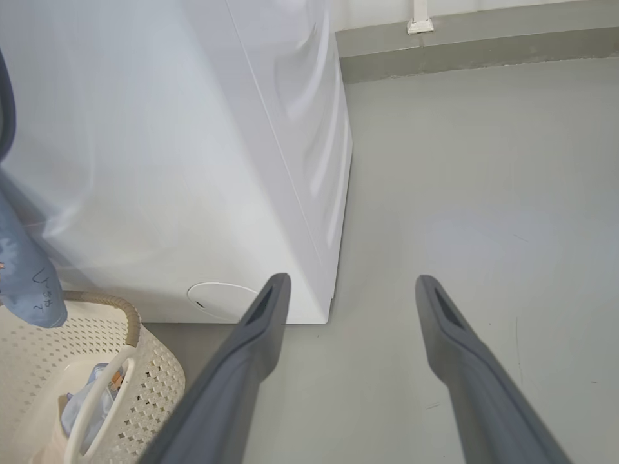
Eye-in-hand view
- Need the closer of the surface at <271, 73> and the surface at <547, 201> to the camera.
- The surface at <271, 73>
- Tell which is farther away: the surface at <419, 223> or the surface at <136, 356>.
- The surface at <419, 223>
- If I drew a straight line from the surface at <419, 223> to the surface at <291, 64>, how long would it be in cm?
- Around 31.5 centimetres
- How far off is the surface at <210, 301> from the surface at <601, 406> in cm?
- Around 42.6 centimetres
